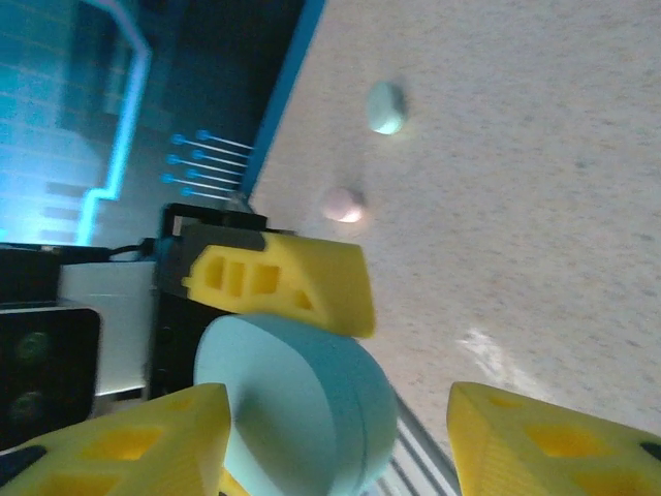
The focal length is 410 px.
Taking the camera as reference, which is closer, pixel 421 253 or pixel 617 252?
pixel 617 252

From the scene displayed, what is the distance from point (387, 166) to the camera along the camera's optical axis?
1.553 feet

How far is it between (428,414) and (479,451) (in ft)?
1.18

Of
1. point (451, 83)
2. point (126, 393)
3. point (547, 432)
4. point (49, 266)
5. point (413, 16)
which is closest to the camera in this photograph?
point (547, 432)

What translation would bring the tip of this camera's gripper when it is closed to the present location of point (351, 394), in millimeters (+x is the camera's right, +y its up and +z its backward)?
(3, 5, 9)

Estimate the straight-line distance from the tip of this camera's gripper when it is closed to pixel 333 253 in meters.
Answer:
0.04

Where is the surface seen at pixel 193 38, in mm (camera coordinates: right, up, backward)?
(-209, 322, -605)

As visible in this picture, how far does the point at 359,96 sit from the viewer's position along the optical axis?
52.1cm

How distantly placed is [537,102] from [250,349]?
350 millimetres

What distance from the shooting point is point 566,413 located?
72 mm

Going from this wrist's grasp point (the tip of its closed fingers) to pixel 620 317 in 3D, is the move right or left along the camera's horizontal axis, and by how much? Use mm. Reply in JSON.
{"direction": "right", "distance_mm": 205}

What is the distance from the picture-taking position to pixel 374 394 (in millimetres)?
87

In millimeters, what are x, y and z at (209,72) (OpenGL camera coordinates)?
(-196, 287, -642)

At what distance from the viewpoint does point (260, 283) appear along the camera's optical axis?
0.382ft

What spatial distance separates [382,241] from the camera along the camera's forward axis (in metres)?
0.47

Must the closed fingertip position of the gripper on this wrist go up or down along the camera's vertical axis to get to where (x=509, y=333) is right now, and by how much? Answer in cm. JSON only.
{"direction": "down", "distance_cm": 3.5}

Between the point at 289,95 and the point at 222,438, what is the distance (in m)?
0.64

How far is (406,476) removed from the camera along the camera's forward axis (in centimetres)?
41.5

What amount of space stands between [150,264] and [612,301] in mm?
307

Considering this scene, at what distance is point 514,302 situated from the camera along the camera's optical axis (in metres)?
0.35

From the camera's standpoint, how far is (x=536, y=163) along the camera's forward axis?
1.120ft

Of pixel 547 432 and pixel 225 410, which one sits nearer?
pixel 547 432

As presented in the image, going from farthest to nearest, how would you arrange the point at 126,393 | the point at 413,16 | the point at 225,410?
1. the point at 413,16
2. the point at 126,393
3. the point at 225,410

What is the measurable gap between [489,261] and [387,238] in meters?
0.13

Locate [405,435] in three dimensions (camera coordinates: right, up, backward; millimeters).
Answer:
(77, -192, -420)

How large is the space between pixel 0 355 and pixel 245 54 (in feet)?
2.12

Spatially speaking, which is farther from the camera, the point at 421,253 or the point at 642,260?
the point at 421,253
